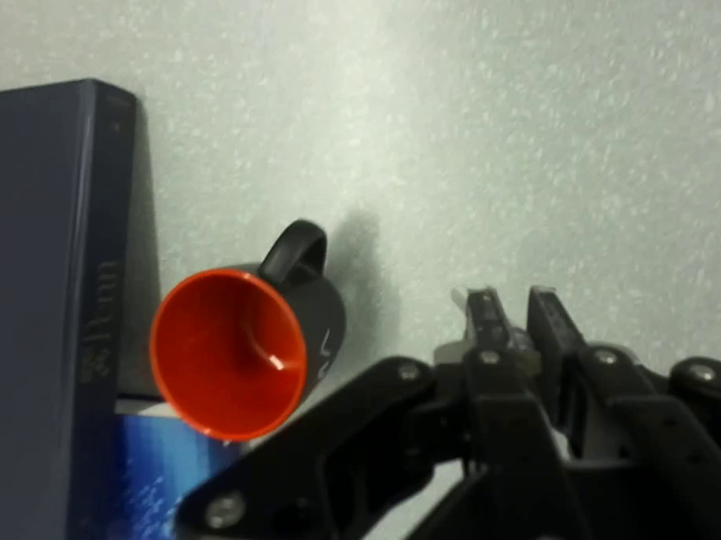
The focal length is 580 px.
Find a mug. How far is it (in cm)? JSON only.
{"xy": [250, 318], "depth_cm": 37.5}
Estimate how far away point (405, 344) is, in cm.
36.7
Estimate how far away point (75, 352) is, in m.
0.349
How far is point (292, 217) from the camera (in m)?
0.376
